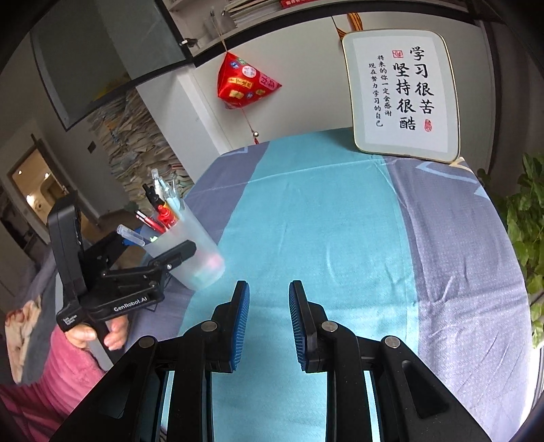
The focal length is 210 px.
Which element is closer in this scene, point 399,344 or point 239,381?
point 399,344

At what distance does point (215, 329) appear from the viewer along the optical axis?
0.075m

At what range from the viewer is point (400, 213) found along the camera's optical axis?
8.52 inches

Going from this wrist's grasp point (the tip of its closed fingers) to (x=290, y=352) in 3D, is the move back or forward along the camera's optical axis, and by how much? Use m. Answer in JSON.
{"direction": "forward", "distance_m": 0.033}

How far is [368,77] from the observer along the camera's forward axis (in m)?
0.254

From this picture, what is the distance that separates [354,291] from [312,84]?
0.615 metres

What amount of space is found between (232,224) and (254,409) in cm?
25.2

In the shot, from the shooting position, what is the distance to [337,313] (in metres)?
0.171

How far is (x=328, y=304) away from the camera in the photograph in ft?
0.595

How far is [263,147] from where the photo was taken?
494 mm

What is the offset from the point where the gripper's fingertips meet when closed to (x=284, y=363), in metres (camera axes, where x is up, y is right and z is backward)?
(-0.077, 0.011, -0.027)

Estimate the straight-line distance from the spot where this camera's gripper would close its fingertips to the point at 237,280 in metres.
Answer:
0.121

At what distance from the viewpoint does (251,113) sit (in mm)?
655

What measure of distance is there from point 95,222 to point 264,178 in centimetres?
349.1

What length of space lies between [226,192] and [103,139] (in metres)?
1.342

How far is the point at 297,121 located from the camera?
0.633 meters

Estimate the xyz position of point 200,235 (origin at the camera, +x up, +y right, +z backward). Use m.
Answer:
(-0.004, -0.078, -0.228)

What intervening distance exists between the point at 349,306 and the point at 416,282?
0.230 ft

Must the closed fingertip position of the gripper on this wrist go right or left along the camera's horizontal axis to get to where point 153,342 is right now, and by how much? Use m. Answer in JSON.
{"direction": "left", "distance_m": 0.046}

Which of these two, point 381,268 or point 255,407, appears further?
point 381,268

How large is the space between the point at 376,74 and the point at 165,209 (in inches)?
14.64

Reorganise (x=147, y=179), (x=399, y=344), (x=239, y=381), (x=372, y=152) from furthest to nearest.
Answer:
(x=147, y=179) > (x=372, y=152) > (x=239, y=381) > (x=399, y=344)

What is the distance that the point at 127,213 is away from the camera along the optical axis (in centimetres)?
216.4

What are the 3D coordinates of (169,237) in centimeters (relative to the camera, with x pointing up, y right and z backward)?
(-0.5, -10.1, -19.2)

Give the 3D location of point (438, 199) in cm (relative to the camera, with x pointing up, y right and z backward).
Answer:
(4.3, 21.5, -20.3)

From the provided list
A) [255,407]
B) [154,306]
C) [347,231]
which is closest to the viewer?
[255,407]

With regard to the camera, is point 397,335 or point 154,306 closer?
point 397,335
